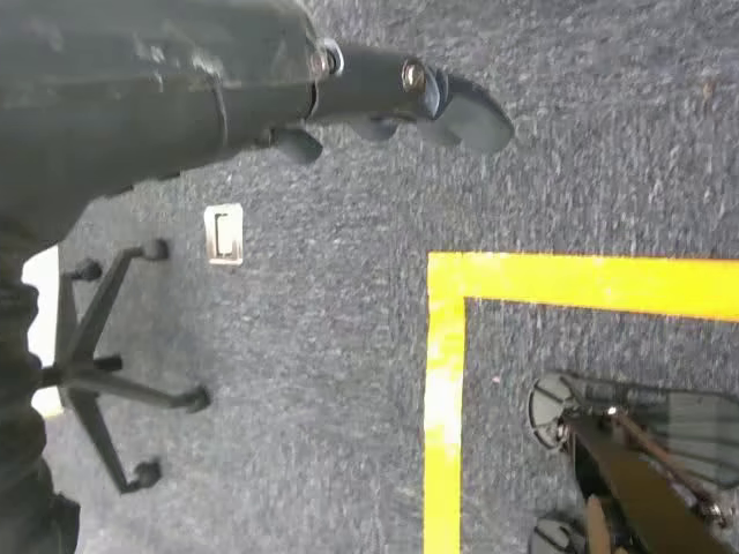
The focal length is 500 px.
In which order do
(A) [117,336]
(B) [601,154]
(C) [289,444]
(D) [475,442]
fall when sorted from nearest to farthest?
(B) [601,154]
(D) [475,442]
(C) [289,444]
(A) [117,336]

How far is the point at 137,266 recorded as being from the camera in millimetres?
1020

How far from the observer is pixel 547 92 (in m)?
0.564

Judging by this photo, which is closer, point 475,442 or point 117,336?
point 475,442

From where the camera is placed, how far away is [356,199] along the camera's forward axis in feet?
2.408

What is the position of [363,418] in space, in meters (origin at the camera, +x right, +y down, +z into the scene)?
(-0.009, 0.217, 0.767)

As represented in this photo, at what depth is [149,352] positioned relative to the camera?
1035 mm

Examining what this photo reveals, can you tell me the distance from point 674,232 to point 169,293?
0.871m

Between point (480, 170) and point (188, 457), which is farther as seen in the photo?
point (188, 457)

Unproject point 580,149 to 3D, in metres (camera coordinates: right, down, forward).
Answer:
(0.237, -0.143, 0.550)

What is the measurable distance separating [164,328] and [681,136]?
924 mm

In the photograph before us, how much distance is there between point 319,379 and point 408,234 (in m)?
0.289

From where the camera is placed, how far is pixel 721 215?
1.580 feet

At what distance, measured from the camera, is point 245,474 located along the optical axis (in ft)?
3.033

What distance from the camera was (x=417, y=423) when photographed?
0.710 meters

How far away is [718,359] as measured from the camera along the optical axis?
0.495m

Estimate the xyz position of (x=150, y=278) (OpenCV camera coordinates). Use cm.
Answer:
(-43.9, 0.3, 100.8)

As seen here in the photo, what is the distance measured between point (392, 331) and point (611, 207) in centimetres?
33.5

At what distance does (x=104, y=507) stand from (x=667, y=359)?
119.4 cm

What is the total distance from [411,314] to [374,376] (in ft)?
0.395

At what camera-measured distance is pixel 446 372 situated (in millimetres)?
673

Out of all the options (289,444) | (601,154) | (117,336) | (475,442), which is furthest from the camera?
(117,336)

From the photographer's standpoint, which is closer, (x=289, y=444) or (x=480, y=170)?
(x=480, y=170)
